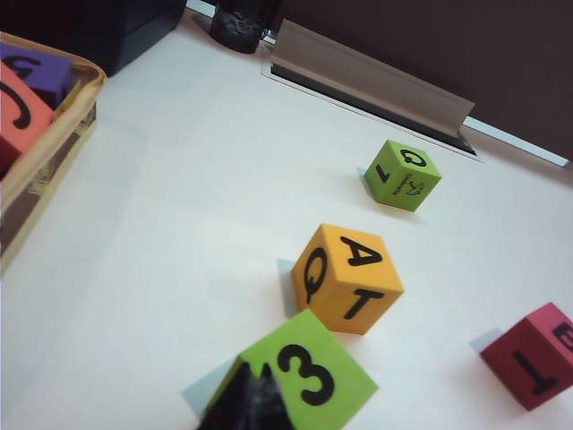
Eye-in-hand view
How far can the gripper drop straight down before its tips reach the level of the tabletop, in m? 0.119 m.
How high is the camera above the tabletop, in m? 0.205 m.
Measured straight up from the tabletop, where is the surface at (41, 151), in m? 0.046 m.
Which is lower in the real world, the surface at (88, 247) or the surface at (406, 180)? The surface at (88, 247).
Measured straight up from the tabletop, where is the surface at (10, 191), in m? 0.048 m.
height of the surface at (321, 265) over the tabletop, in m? 0.039 m.
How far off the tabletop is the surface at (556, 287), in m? 0.000 m.
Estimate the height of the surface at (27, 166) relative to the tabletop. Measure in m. 0.047 m.
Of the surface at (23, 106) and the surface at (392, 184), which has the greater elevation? The surface at (23, 106).
